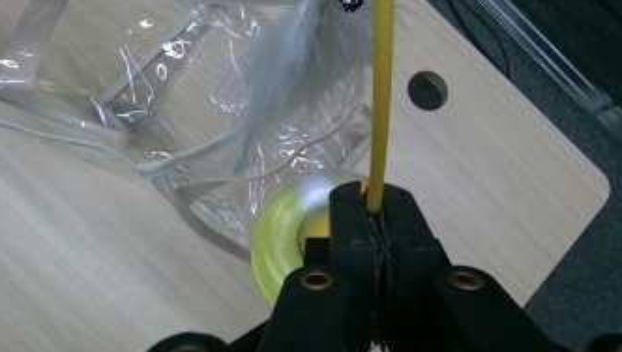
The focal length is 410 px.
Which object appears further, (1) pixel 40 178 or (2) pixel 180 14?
(2) pixel 180 14

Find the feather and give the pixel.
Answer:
(296, 58)

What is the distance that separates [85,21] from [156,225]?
239 millimetres

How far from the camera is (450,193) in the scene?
0.46 metres

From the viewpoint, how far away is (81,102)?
450 millimetres

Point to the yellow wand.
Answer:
[383,79]

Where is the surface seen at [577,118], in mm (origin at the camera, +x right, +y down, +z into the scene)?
(787, -169, 1162)

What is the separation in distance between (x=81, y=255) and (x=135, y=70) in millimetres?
204

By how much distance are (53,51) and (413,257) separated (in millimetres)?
505

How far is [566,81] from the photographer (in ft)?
3.87

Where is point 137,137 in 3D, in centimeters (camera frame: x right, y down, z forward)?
(-18.4, -4.1, 44.4)

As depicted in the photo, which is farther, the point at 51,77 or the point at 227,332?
the point at 51,77

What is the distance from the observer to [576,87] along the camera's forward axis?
3.871 feet

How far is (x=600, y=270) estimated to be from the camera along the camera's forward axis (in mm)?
1092

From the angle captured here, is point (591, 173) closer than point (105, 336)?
No

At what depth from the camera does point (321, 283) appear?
7.4 cm

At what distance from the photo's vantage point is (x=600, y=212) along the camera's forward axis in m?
1.12

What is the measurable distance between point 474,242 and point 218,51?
1.183ft

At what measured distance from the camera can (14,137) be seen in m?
0.44
